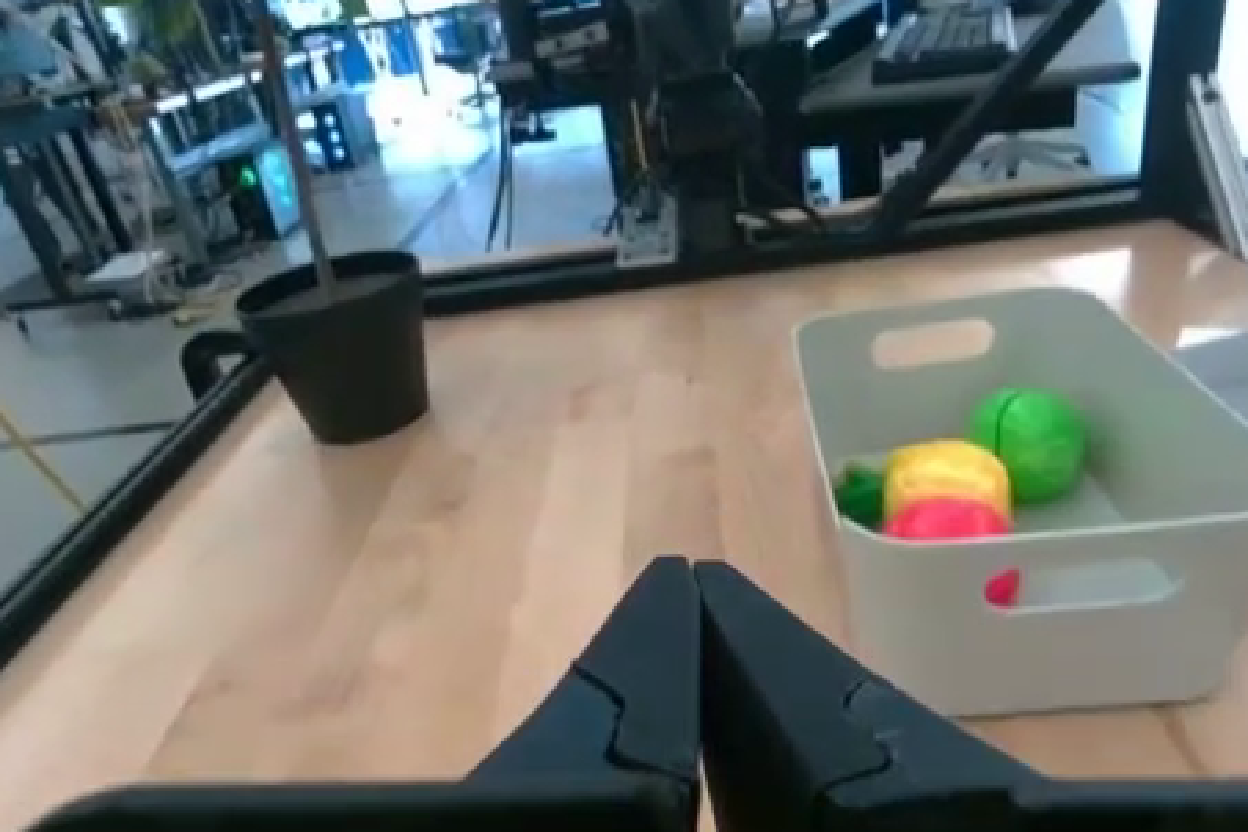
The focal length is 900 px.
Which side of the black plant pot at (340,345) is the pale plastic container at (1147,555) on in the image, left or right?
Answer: right
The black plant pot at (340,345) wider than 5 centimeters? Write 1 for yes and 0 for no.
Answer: 1
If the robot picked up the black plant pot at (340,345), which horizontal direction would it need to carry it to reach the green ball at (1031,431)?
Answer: right
